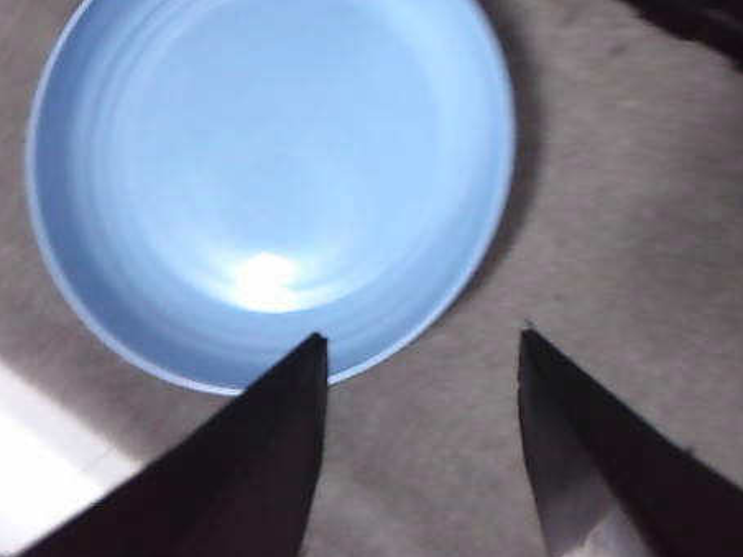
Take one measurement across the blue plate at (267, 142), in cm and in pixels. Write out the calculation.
Physical span ≈ 20.2 cm
Edge pixels: (26, 173), (514, 117)
Apparent span = √((514 − 26)² + (173 − 117)²) = 491 px
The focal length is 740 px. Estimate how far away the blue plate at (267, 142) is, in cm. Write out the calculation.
Depth = focal length × physical span / apparent span = 740 × 20.2 / 491 = 30.4 cm
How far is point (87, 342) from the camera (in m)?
0.326
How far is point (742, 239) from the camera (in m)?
0.300
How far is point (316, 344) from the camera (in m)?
0.118
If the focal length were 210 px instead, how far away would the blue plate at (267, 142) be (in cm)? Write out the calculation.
Depth = focal length × physical span / apparent span = 210 × 20.2 / 491 = 8.6 cm
